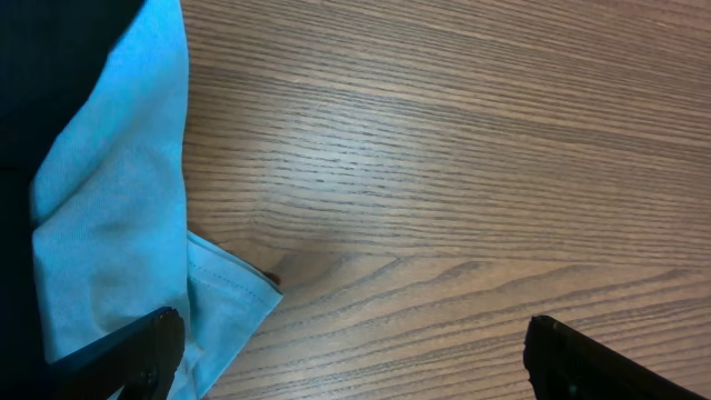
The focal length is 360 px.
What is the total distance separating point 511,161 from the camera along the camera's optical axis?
0.744ft

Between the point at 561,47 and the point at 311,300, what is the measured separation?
22.1 cm

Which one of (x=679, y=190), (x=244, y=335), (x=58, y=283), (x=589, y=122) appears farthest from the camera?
(x=679, y=190)

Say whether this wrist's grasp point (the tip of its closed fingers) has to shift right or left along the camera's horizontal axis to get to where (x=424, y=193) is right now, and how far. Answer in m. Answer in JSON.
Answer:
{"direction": "right", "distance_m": 0.041}

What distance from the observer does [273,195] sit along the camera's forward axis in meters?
0.190

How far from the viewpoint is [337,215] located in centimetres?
20.0

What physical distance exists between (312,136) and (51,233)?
0.404 feet

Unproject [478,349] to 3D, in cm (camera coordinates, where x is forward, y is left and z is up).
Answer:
(23.3, -7.9, -9.6)

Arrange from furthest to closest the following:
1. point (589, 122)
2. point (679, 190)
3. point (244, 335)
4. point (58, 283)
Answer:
point (679, 190) → point (589, 122) → point (244, 335) → point (58, 283)

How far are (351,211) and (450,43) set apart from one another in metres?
0.113

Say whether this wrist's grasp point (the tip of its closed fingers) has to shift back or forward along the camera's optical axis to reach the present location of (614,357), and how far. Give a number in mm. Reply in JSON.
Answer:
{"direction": "back", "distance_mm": 26}

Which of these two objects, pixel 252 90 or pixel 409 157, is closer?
pixel 252 90

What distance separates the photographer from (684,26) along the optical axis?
25.4 cm

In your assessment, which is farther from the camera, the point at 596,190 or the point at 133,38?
the point at 596,190

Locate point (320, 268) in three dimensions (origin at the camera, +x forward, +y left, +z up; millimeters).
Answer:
(200, 20, -37)

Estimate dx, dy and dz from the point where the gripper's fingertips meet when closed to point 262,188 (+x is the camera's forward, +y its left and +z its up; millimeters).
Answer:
(93, 48, 40)

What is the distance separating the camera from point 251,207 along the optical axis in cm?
18.7

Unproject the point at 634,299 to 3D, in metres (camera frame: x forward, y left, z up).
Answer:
(0.267, -0.207, -0.074)

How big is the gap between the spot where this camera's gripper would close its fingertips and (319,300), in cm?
11.1

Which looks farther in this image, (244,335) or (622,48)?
(622,48)

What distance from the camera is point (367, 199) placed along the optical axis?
20.4cm

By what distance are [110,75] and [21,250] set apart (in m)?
0.081

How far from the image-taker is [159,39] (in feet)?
0.535

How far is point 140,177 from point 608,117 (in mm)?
285

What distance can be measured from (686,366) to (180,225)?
387 mm

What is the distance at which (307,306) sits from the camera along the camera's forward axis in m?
0.200

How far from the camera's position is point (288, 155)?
0.190 meters
